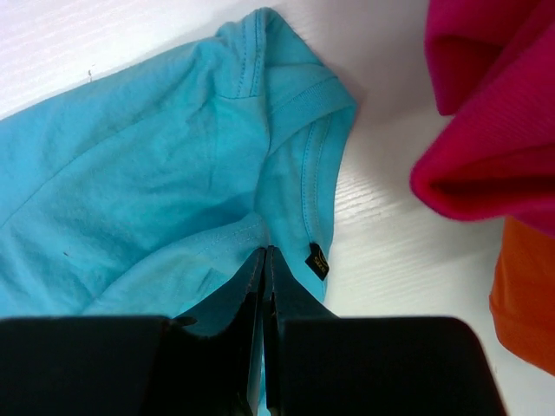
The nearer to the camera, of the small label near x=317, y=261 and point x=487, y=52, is point x=487, y=52.
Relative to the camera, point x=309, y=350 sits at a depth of 3.1 centimetres.
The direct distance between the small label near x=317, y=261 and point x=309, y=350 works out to 17.9 centimetres.
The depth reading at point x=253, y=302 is 8.9 centimetres.
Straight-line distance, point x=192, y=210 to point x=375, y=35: 14.1 centimetres.
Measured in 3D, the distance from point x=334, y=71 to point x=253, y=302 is 14.7 centimetres.
